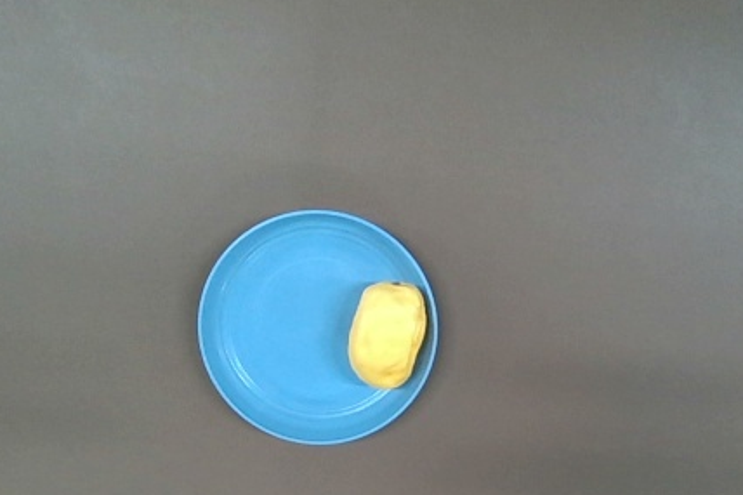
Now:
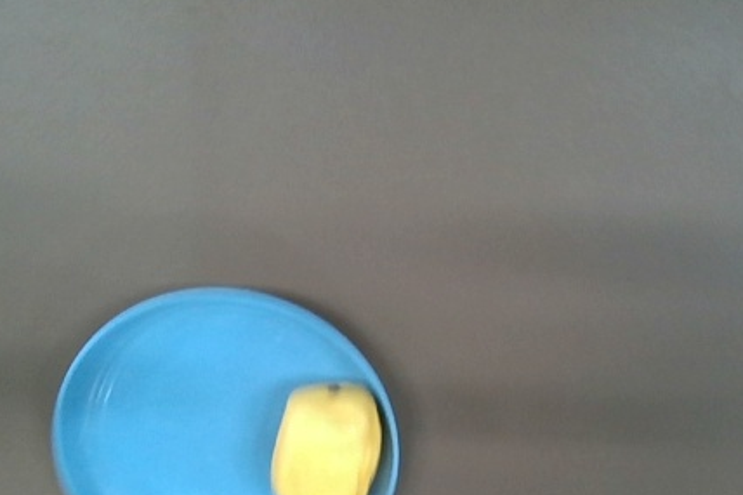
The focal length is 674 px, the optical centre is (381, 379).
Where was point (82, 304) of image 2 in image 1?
[226, 220]
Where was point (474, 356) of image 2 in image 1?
[491, 270]
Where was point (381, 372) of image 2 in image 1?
[430, 281]
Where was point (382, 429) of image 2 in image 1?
[428, 319]
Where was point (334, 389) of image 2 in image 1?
[396, 284]
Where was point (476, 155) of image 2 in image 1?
[497, 131]
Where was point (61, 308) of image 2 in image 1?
[211, 222]
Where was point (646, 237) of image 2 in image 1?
[607, 191]
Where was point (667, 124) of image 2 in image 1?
[620, 116]
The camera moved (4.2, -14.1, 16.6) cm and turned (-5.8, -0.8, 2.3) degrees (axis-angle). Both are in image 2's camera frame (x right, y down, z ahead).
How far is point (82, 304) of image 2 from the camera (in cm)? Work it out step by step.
In image 1: (226, 220)
Lens distortion: small
With the camera's turn undone = (226, 220) rotated by (5.8, 0.8, -2.3) degrees = (224, 153)
Parallax in y = 153 - 304 = -151 px
Pixels from centre = 153 - 379 = -226 px
Depth = (focal length * move down - pixels from centre * move ahead) / parallax = (674 * (-14.1) - (-226) * 16.6) / (-151) = (-9503.4 - (-3751.6)) / (-151) = -5751.8 / (-151) = 38.1 cm
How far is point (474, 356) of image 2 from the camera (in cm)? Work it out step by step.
In image 1: (491, 270)
Lens distortion: small
With the camera's turn undone = (491, 270) rotated by (5.8, 0.8, -2.3) degrees = (497, 194)
Parallax in y = 194 - 356 = -162 px
Pixels from centre = 194 - 379 = -185 px
Depth = (focal length * move down - pixels from centre * move ahead) / parallax = (674 * (-14.1) - (-185) * 16.6) / (-162) = (-9503.4 - (-3071)) / (-162) = -6432.4 / (-162) = 39.7 cm
